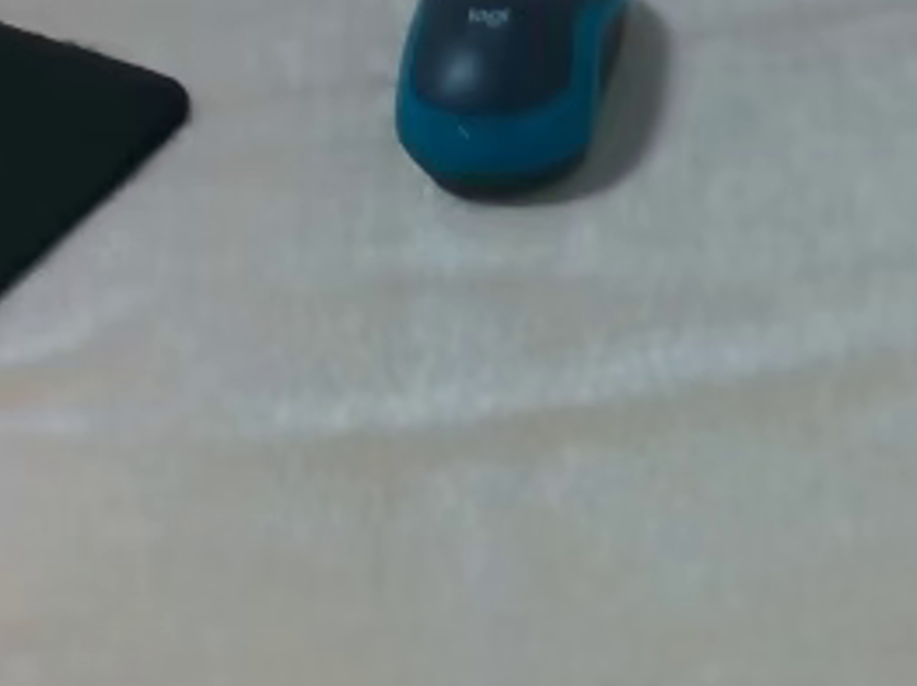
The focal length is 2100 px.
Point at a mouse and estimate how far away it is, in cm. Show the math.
Position in the image: (512, 68)
Edge pixels: (408, 39), (603, 96)
Apparent size = sqrt((603 - 408)**2 + (96 - 39)**2) = 203 px
Physical size ~ 5.3 cm
Depth = focal length * physical size / apparent size = 2100 * 5.3 / 203 = 54.8 cm
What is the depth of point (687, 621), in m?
0.461
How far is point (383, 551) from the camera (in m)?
0.483
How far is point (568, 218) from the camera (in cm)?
55.8
